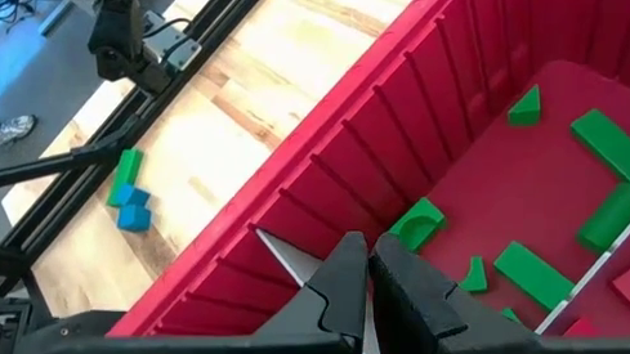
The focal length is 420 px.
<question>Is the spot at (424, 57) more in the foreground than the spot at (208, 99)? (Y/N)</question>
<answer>Y</answer>
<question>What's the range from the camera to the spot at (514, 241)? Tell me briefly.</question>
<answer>Somewhere near 361 mm.</answer>
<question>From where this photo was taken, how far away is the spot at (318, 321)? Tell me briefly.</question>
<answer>Estimated at 62 mm.</answer>
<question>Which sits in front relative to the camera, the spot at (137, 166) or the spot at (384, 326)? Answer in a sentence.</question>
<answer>The spot at (384, 326) is the nearer one.</answer>
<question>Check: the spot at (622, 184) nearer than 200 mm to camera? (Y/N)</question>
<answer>N</answer>
